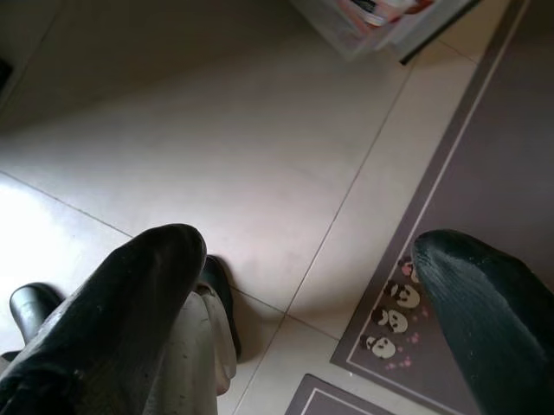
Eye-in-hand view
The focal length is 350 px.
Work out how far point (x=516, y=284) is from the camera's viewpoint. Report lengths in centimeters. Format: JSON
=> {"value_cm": 6.7}
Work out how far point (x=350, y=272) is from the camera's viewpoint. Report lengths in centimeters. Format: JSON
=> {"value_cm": 62.8}
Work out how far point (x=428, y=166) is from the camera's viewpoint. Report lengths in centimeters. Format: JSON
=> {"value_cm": 63.5}
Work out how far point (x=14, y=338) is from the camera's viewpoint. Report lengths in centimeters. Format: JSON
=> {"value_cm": 57.4}
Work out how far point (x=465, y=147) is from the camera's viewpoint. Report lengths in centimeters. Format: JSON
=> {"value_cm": 65.2}
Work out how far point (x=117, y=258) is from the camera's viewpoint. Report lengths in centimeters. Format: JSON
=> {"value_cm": 7.1}
